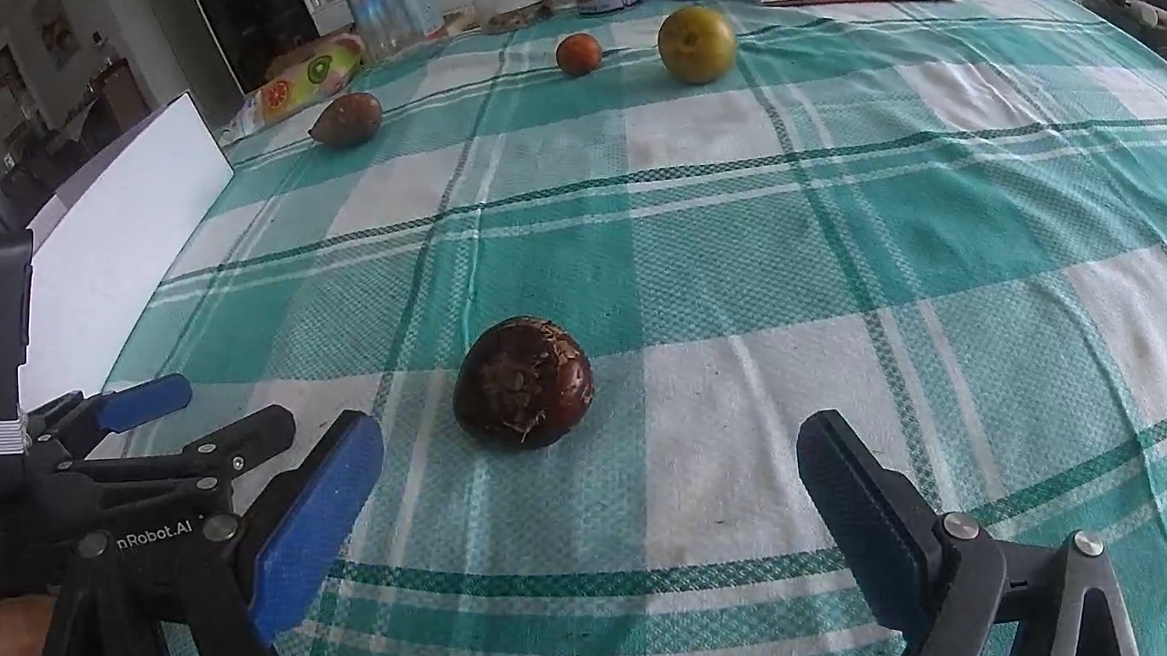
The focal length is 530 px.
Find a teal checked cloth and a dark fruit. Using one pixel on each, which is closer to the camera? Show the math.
Teal checked cloth: pixel (973, 225), depth: about 17.1 cm
Dark fruit: pixel (525, 382), depth: about 14.5 cm
Compare the depths: 14.5 < 17.1
Answer: dark fruit
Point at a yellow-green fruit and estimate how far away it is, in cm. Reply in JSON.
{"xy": [695, 37], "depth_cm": 27.9}
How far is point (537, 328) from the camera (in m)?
0.15
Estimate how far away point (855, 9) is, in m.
0.35
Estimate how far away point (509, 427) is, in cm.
14.1
